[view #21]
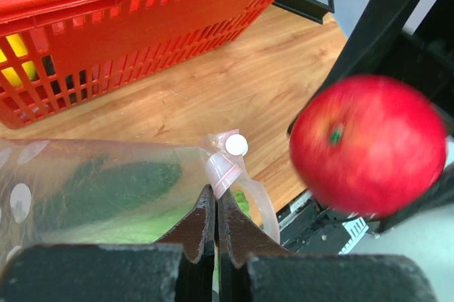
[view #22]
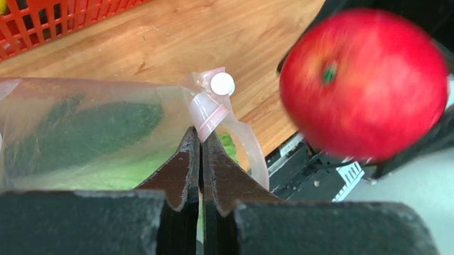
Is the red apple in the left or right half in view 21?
Right.
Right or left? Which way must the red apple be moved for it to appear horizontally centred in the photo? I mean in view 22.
Left.
